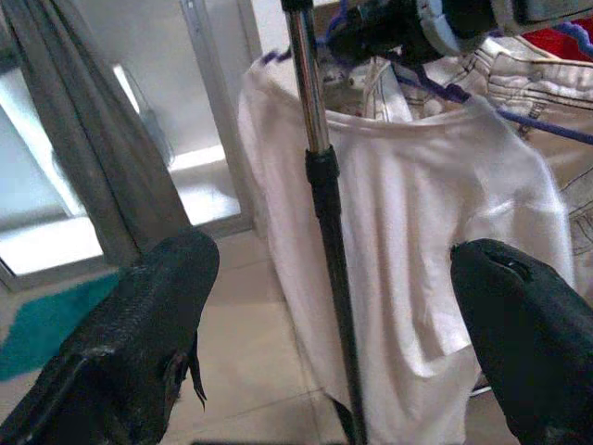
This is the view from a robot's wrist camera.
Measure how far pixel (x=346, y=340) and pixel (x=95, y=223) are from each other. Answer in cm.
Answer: 88.0
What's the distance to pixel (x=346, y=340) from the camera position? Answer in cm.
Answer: 51.7
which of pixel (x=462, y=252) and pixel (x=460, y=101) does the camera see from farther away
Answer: pixel (x=460, y=101)
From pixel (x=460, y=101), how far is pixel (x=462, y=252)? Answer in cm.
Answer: 31.7
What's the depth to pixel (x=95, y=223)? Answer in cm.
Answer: 108.2
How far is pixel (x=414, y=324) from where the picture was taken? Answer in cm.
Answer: 46.4
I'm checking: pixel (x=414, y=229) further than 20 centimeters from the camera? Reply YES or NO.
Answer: YES.
